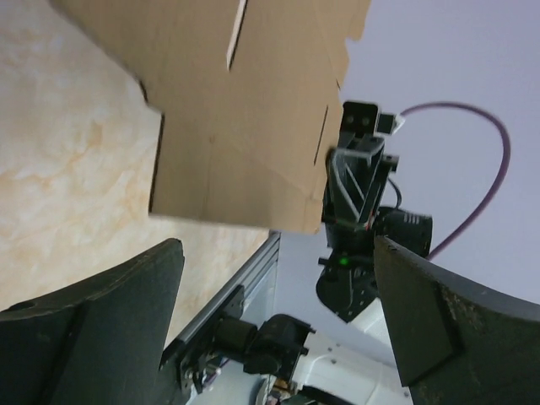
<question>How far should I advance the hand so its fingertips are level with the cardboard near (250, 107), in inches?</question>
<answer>0.8 in</answer>
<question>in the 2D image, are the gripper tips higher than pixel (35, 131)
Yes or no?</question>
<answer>No</answer>
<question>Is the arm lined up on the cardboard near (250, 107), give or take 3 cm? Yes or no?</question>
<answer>No</answer>
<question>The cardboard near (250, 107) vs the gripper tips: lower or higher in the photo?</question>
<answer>Higher</answer>
